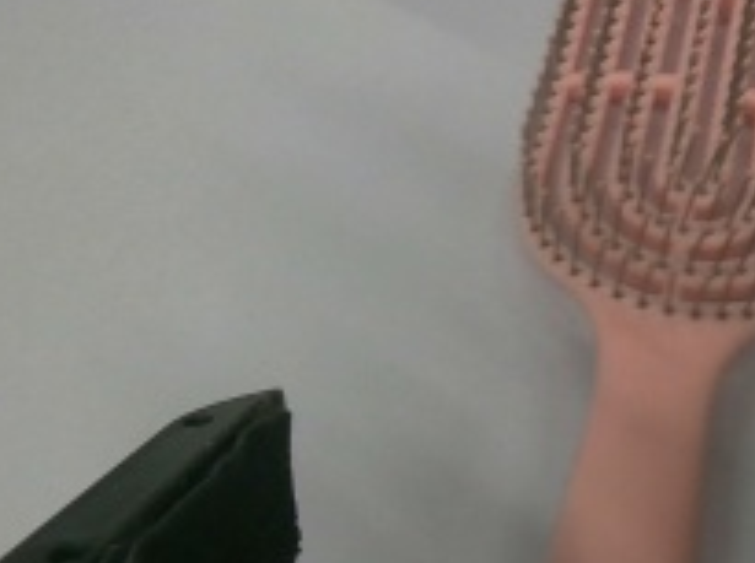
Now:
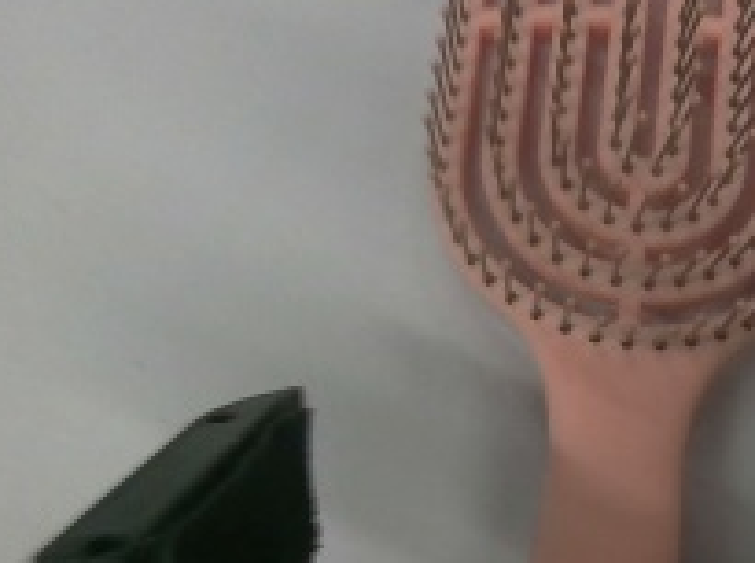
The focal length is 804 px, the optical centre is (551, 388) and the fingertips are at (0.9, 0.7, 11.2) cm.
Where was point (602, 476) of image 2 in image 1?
[637, 406]
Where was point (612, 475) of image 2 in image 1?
[646, 406]
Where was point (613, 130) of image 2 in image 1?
[667, 163]
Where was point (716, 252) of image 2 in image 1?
[747, 255]
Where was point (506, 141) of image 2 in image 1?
[580, 164]
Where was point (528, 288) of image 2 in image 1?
[589, 266]
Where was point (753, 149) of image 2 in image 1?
out of view
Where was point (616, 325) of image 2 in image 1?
[660, 296]
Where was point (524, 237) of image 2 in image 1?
[590, 230]
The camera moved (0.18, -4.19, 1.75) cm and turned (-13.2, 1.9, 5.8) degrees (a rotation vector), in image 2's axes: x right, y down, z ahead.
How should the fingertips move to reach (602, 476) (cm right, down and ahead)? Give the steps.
Same point in image 1: (637, 406)
Lens distortion: small
With the camera's turn undone = (637, 406) rotated by (13.2, -1.9, -5.8) degrees = (604, 211)
Parallax in y = 211 - 476 = -265 px
Pixels from centre = 211 - 388 = -177 px
Depth = (focal length · move down - pixels from centre · move ahead) / parallax = (804 · (-4.19) - (-177) · 1.75) / (-265) = (-3368.76 - (-309.75)) / (-265) = -3059.01 / (-265) = 11.5 cm
Right of the camera = (x - centre x) · depth / focal length = (602 - 551) · 11.5 / 804 = 0.7 cm
Down from the camera = (y - centre y) · depth / focal length = (476 - 388) · 11.5 / 804 = 1.3 cm
Offset = (right, down, depth) - fingertips = (0.7, 1.3, 11.5) - (0.9, 0.7, 11.2) = (-0.2, 0.6, 0.3) cm
If I closed now, would that point be between the fingertips? yes
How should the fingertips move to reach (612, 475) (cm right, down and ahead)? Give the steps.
Same point in image 1: (646, 406)
Lens distortion: small
With the camera's turn undone = (646, 406) rotated by (13.2, -1.9, -5.8) degrees = (613, 210)
Parallax in y = 210 - 475 = -265 px
Pixels from centre = 210 - 388 = -178 px
Depth = (focal length · move down - pixels from centre · move ahead) / parallax = (804 · (-4.19) - (-178) · 1.75) / (-265) = (-3368.76 - (-311.5)) / (-265) = -3057.26 / (-265) = 11.5 cm
Right of the camera = (x - centre x) · depth / focal length = (612 - 551) · 11.5 / 804 = 0.9 cm
Down from the camera = (y - centre y) · depth / focal length = (475 - 388) · 11.5 / 804 = 1.2 cm
Offset = (right, down, depth) - fingertips = (0.9, 1.2, 11.5) - (0.9, 0.7, 11.2) = (0.0, 0.5, 0.3) cm
If I closed now, would that point be between the fingertips? yes
